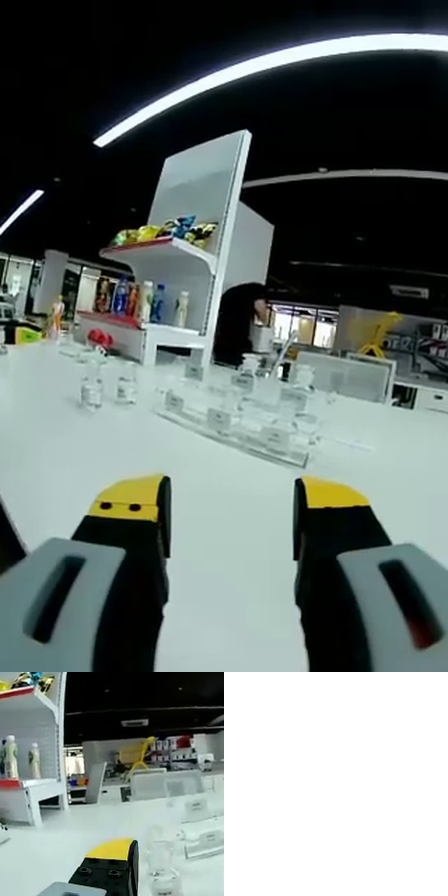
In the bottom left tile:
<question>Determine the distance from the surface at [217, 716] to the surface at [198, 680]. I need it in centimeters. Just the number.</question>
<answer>188</answer>
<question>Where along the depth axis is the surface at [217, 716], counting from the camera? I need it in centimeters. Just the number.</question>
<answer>490</answer>
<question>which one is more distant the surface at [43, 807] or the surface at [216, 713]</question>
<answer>surface at [216, 713]</answer>
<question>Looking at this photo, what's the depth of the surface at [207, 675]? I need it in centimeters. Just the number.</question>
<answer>326</answer>
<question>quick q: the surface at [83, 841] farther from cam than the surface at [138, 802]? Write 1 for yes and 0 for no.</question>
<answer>0</answer>
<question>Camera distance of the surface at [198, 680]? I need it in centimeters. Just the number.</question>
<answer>350</answer>
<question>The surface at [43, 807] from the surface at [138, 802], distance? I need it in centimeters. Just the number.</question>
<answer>55</answer>
